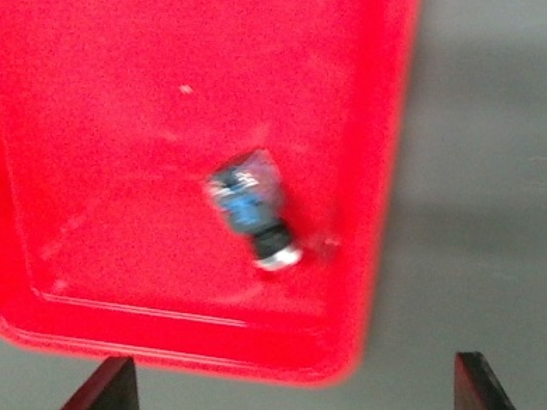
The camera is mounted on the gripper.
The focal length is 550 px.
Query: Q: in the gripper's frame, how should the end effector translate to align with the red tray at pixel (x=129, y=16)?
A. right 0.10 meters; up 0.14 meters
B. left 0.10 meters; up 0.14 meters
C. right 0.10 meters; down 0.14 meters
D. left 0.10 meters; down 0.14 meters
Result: B. left 0.10 meters; up 0.14 meters
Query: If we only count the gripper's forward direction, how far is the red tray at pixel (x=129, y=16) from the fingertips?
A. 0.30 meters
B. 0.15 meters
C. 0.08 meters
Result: B. 0.15 meters
